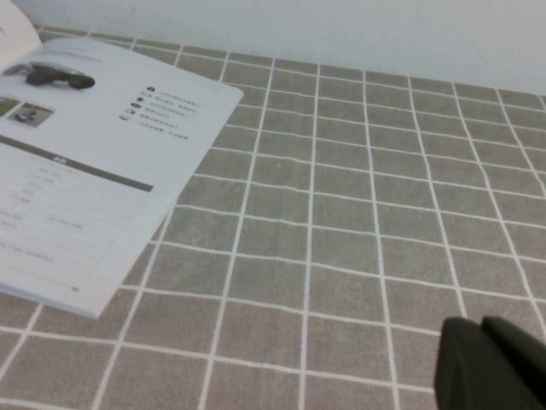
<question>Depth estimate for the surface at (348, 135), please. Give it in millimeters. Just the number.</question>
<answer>493</answer>
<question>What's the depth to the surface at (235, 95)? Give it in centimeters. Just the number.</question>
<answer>50.8</answer>
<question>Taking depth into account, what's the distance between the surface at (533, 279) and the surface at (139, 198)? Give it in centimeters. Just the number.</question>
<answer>28.9</answer>
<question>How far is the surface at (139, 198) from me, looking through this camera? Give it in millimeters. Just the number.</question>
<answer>367</answer>
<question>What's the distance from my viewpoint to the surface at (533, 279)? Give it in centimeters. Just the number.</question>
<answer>37.8</answer>
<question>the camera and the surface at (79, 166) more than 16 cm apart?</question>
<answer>Yes</answer>
